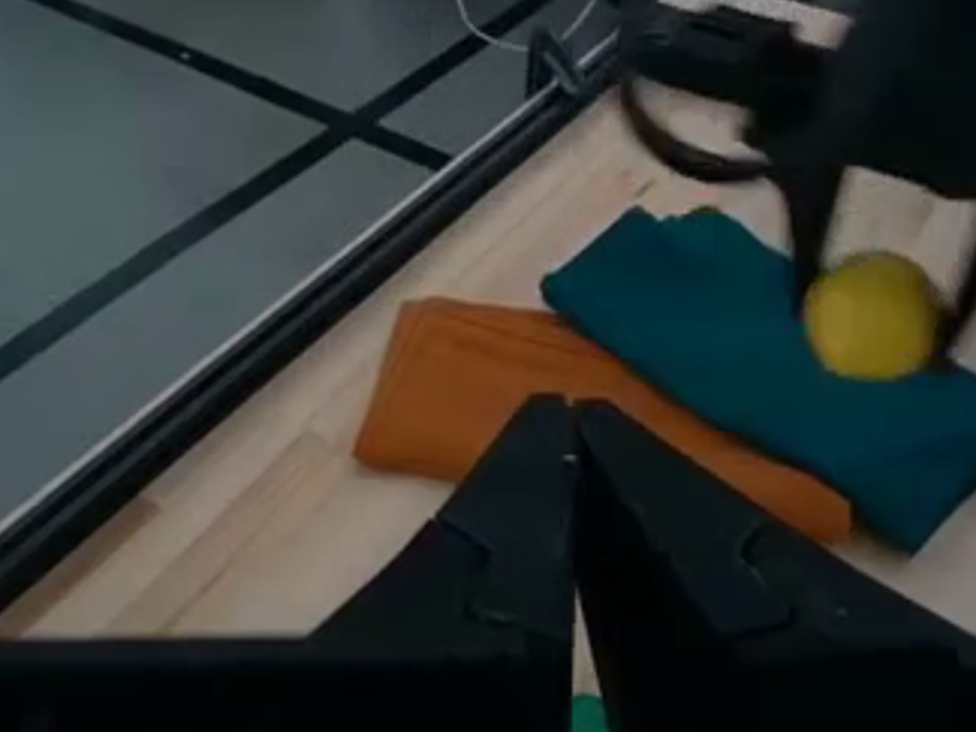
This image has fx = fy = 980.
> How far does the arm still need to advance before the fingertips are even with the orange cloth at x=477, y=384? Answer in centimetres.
around 36.4 cm
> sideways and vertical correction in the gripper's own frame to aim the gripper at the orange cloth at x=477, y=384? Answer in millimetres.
left by 14 mm, down by 168 mm
